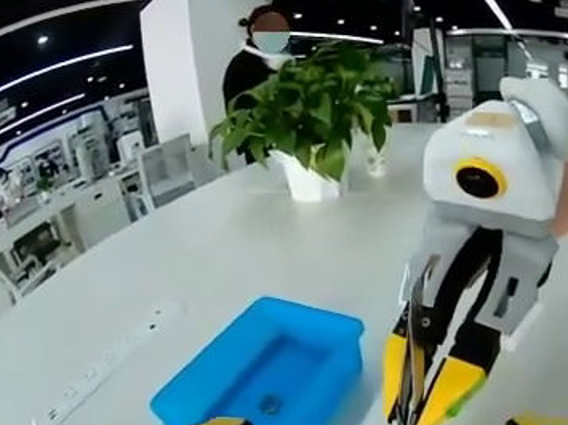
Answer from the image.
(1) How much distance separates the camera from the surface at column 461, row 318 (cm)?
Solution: Close to 30.3 centimeters.
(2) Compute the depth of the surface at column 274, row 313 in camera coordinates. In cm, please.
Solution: I'd say 33.5 centimeters.
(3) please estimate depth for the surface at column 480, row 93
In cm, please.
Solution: The depth is 488.5 centimeters.
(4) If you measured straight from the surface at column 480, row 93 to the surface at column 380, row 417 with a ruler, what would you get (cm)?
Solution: My estimate is 609.1 centimeters.
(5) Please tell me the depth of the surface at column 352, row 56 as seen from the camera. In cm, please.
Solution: 63.7 centimeters.
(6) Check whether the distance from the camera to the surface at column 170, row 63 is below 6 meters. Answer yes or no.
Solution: yes
